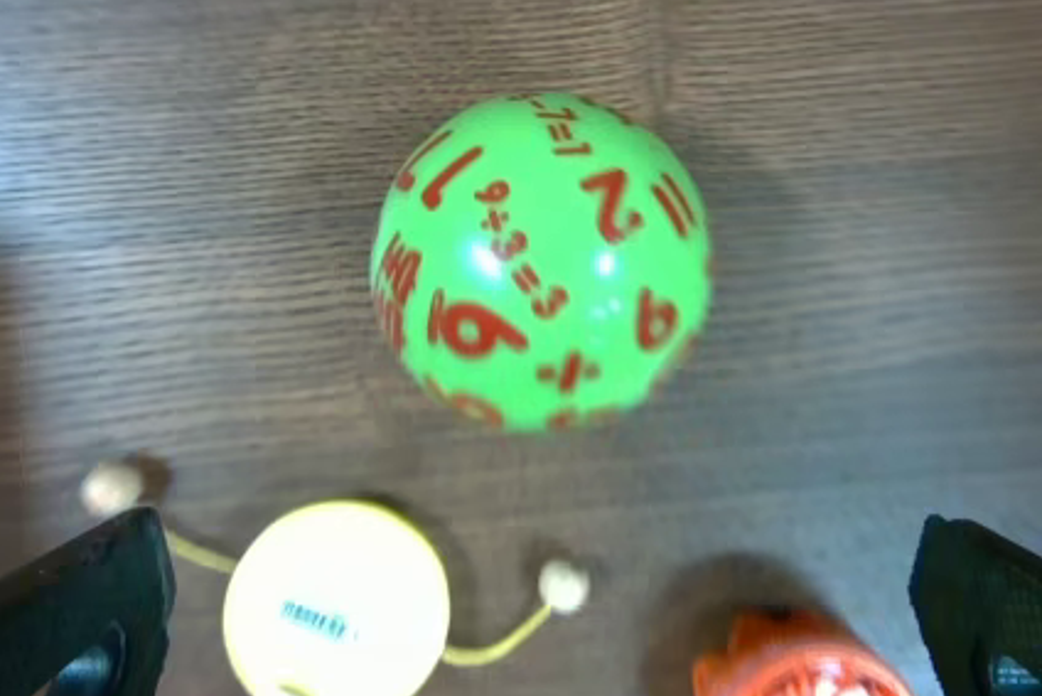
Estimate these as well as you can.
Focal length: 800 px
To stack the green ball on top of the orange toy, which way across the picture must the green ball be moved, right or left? Right
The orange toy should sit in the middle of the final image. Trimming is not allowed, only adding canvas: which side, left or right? Right
